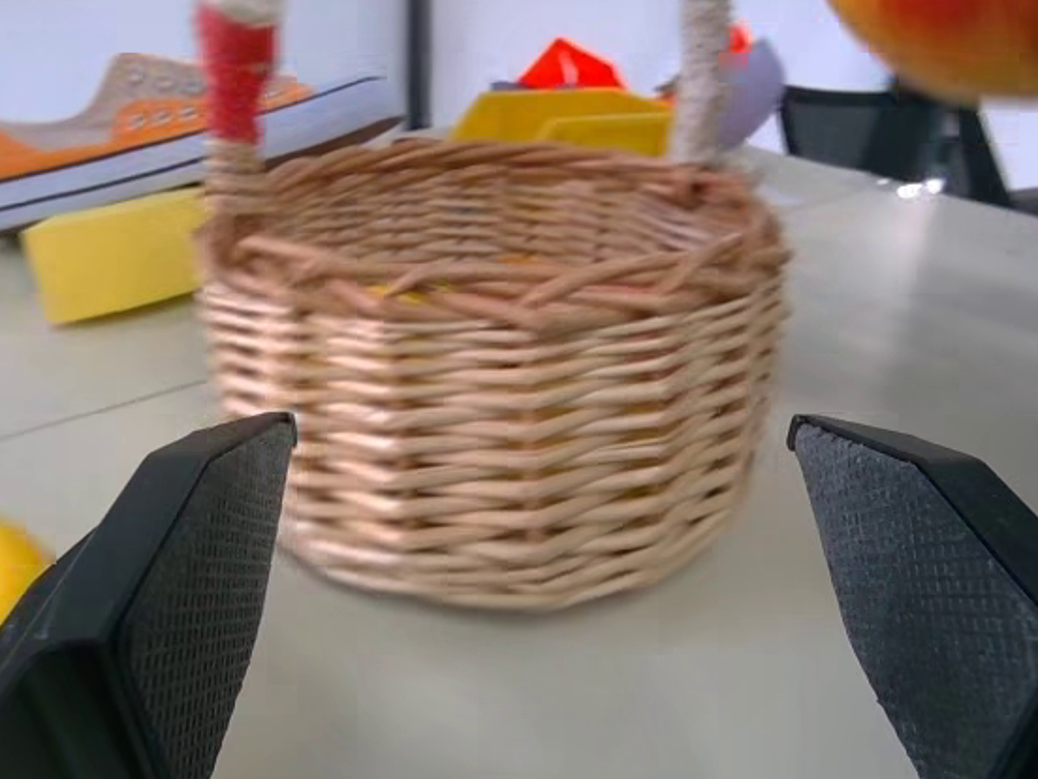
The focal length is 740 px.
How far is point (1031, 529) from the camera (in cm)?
6.8
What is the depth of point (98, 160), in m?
0.429
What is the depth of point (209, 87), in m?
0.193
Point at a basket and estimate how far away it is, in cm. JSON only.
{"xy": [518, 337], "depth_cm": 17.9}
